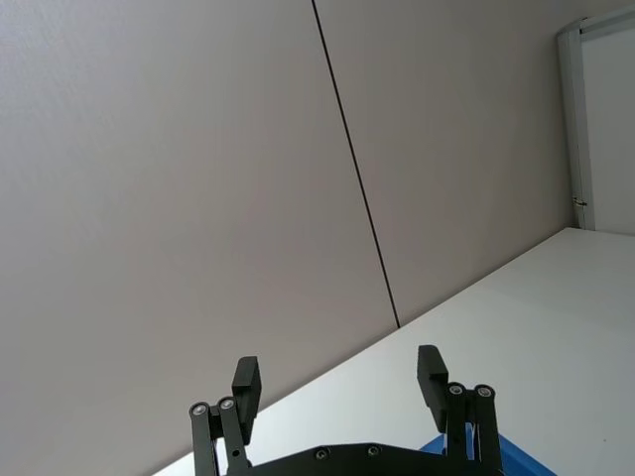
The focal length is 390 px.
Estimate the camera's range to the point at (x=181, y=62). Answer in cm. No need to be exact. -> about 43 centimeters
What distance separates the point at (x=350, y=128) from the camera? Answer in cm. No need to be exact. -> about 53 centimeters
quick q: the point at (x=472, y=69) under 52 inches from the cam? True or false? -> true
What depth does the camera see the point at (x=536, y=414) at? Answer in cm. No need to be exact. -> about 40 centimeters
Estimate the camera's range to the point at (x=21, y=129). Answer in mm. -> about 374 millimeters
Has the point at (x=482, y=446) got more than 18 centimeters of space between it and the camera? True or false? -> false
